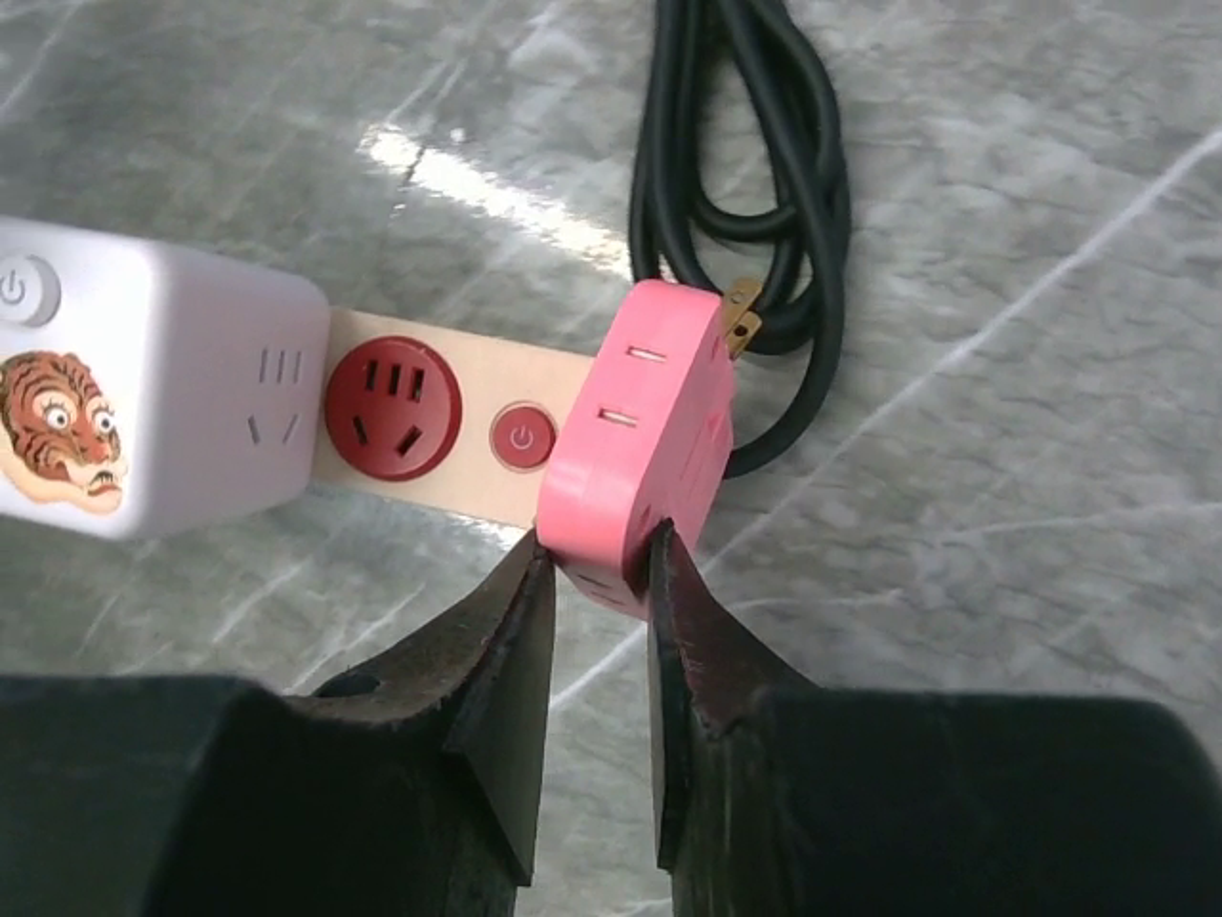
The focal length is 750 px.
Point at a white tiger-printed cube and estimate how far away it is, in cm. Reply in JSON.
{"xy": [163, 363], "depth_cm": 13.5}
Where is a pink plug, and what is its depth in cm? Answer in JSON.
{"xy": [646, 438], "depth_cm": 12.9}
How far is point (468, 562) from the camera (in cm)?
22.0
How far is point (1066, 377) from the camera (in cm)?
19.2
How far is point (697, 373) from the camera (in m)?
0.137
